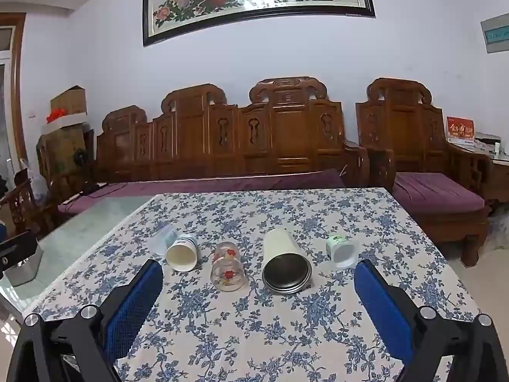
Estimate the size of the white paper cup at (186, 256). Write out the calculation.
True size: about 7.0 cm
Edges: (173, 242), (195, 265)
Apparent size = sqrt((195 - 173)^2 + (265 - 242)^2) = 32 px
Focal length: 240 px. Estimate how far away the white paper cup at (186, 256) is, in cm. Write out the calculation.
Distance from the camera = focal length * true size / apparent size = 240 * 7.0 / 32 = 52.5 cm
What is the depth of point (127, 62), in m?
1.587
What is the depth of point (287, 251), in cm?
39.6
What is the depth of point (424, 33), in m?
1.103
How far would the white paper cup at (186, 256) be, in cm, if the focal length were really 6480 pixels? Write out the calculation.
Distance from the camera = focal length * true size / apparent size = 6480 * 7.0 / 32 = 1417.5 cm
